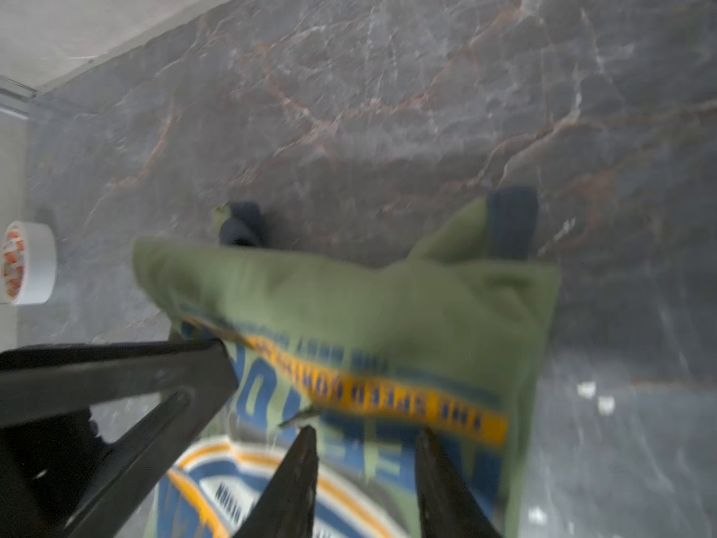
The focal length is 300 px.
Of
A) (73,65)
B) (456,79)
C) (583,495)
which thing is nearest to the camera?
(583,495)

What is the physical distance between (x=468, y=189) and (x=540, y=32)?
0.065 m

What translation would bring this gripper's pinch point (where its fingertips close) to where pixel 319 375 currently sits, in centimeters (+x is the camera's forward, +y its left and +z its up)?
(1.1, 1.6, 1.6)

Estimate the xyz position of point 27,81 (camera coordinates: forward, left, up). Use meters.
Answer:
(0.409, 0.432, 0.230)

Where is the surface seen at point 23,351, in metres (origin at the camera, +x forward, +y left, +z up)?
(0.086, 0.092, -0.021)

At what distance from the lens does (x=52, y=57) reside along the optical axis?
0.348m

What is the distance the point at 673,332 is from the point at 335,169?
15.9 centimetres

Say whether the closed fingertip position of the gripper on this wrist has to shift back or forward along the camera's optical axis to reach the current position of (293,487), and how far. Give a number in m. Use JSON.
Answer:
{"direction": "back", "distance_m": 0.025}

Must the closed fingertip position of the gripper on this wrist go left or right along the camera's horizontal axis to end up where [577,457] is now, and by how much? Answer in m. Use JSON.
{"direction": "right", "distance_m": 0.083}

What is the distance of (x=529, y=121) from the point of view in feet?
0.407

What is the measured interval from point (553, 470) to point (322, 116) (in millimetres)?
196

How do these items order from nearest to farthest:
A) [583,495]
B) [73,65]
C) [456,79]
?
[583,495] < [456,79] < [73,65]

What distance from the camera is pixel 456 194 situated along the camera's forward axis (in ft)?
0.454

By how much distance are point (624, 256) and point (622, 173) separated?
0.029 meters

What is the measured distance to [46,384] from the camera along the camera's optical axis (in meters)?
0.083

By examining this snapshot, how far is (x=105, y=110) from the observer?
1.000 feet

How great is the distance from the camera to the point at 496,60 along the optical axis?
0.131 meters

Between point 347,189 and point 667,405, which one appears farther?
point 347,189

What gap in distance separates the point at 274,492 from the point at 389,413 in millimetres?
41

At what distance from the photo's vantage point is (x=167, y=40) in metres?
0.255

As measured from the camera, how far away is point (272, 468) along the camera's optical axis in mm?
121

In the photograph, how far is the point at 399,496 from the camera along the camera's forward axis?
0.098 metres

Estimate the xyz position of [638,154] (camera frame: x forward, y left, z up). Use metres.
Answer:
(0.107, -0.103, 0.039)

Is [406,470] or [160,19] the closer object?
[406,470]

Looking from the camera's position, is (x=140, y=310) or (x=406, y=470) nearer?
(x=406, y=470)

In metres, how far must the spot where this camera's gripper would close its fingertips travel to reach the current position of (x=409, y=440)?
0.014

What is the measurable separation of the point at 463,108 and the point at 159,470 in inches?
6.95
